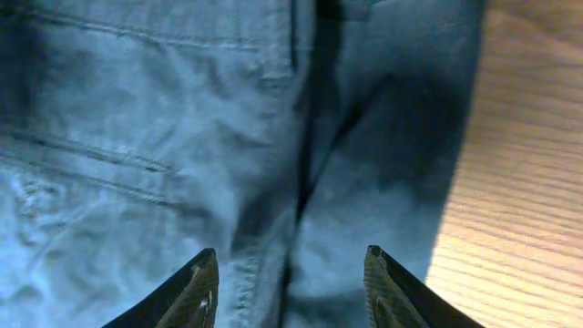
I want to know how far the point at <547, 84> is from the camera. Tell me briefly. The range from the camera to the point at <547, 84> is 0.118 meters.
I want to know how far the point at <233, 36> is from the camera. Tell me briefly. The range from the camera to the point at <233, 36> is 0.140 meters.
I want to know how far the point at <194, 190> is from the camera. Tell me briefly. The range from the camera to the point at <194, 190> is 0.158 meters.
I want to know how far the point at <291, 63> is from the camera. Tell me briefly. The range from the camera to the point at <291, 63> is 0.135 meters.
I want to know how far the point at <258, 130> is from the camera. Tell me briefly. The range from the camera to the point at <258, 130> is 0.144 meters.
